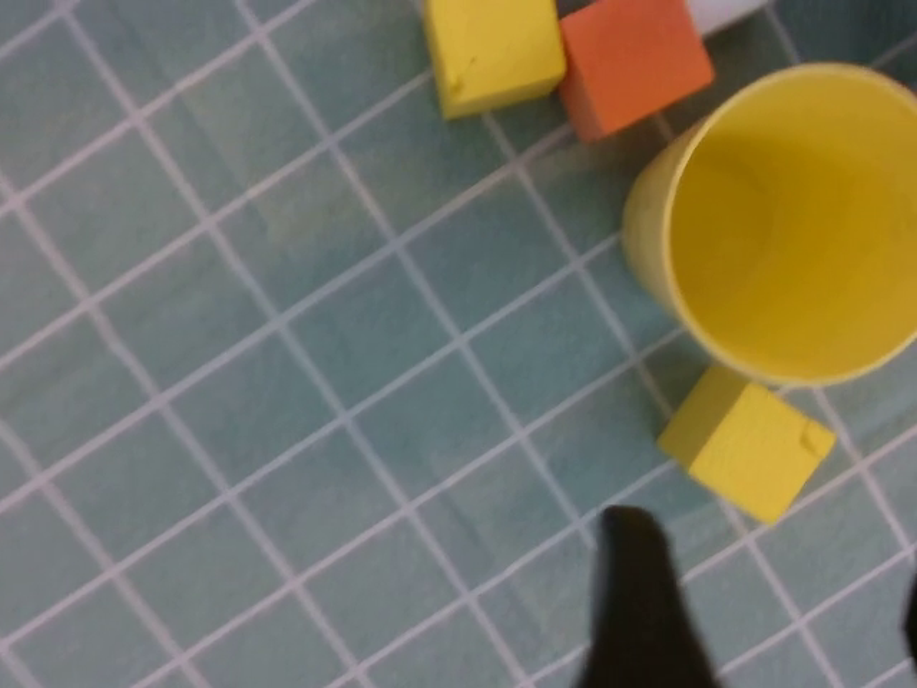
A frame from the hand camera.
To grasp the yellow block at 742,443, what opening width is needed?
4.9 cm
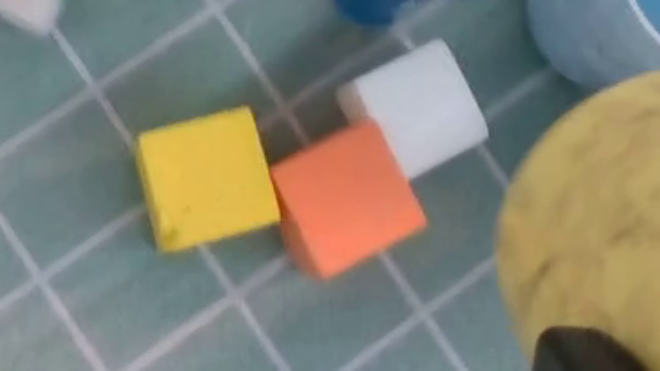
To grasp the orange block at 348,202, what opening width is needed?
4.1 cm
